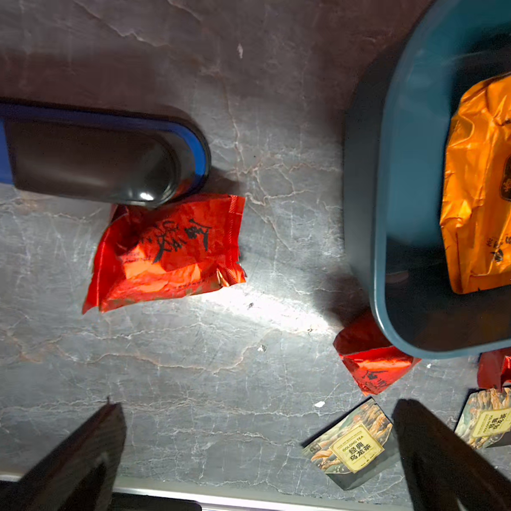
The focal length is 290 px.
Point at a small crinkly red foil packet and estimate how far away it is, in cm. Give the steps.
Location: (168, 251)
Endpoints: (94, 261), (237, 241)
Span in the image = √((237 - 94)² + (261 - 241)²) = 144 px
True span ≈ 7.2 cm
Distance from the camera = focal length · true span / span in the image = 290 · 7.2 / 144 = 14.5 cm
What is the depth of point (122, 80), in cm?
14.8
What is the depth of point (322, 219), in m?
0.191
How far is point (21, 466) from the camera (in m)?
0.226
